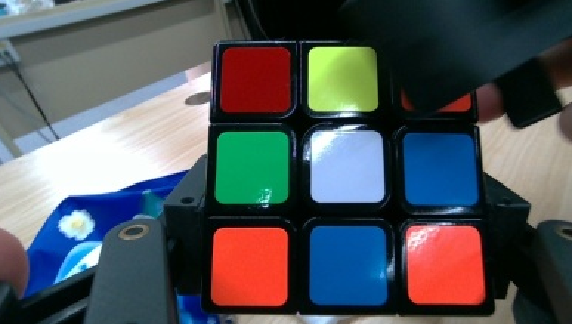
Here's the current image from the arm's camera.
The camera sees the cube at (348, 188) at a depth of 6.9 centimeters.
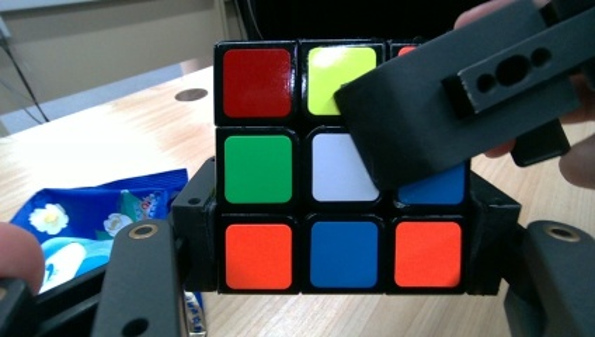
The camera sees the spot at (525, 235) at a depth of 6.8 centimeters.
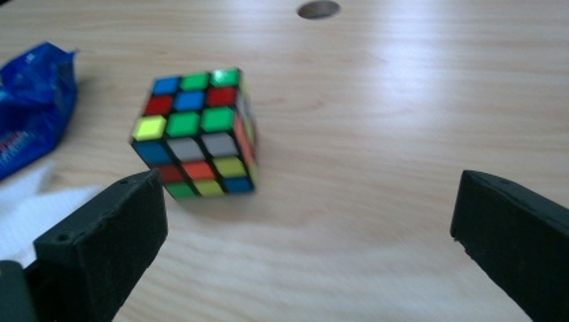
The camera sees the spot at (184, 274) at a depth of 16.1 centimeters.
